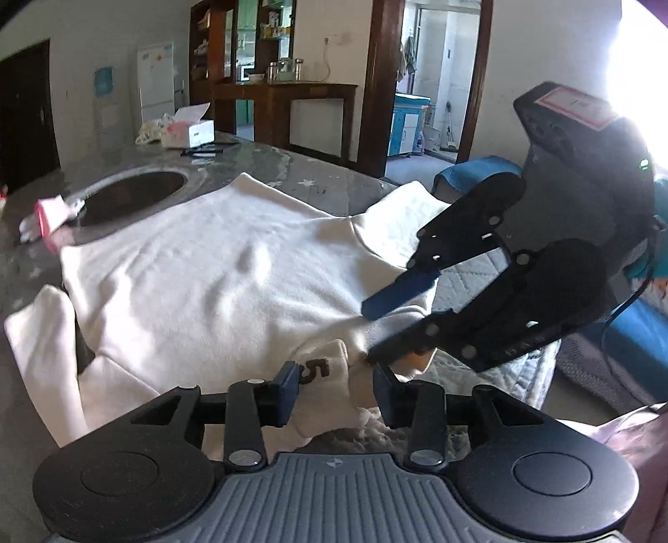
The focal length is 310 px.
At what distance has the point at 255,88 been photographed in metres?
1.554

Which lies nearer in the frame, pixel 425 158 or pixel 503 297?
pixel 503 297

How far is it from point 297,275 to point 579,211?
0.213m

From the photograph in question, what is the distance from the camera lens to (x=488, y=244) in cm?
17.2

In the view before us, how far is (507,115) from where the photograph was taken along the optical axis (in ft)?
4.393

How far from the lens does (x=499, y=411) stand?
8.1cm

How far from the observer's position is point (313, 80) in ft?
6.782

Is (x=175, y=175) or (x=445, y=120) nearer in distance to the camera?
(x=175, y=175)

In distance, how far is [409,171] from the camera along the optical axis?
272.4 centimetres

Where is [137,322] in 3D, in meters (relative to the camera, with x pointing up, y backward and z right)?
(-0.022, -0.201, -0.151)

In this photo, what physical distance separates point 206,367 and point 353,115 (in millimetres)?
2354

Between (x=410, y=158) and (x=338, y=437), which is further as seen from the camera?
(x=410, y=158)

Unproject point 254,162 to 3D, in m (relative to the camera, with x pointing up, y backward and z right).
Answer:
(0.242, -0.525, -0.151)

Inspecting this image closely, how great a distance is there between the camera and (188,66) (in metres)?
3.116

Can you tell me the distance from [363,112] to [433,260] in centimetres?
224.2

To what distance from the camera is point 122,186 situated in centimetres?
45.4

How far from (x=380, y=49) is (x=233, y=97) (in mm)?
1086

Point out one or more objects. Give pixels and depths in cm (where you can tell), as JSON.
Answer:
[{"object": "blue sofa", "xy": [626, 347]}, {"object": "grey star-patterned table", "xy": [317, 184], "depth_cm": 44.6}, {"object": "white sweatshirt", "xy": [217, 267], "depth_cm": 26.2}]
